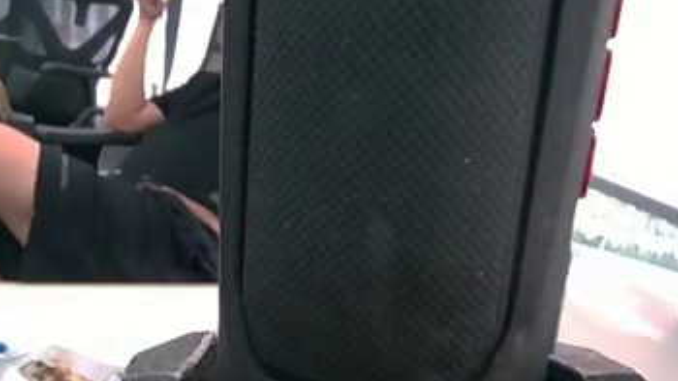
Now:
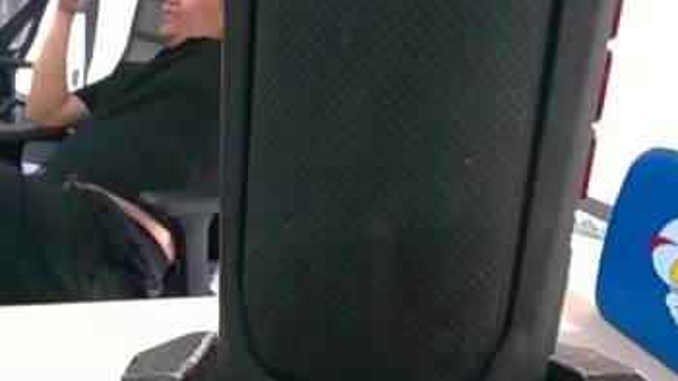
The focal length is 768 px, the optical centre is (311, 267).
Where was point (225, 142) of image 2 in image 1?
on the gripper
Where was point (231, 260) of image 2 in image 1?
on the gripper
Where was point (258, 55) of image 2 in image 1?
on the gripper
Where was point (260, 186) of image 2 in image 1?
on the gripper
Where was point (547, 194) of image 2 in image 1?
on the gripper
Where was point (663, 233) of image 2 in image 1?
out of view
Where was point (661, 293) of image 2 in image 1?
out of view
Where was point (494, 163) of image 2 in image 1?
on the gripper
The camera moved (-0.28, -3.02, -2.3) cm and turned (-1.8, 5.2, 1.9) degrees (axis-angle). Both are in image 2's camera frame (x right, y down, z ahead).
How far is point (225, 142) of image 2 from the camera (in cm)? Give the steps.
In image 1: it moves with the camera, so can't triangulate
Estimated depth ≈ 6.5 cm
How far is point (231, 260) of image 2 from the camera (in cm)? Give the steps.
In image 1: it moves with the camera, so can't triangulate
Estimated depth ≈ 6.8 cm
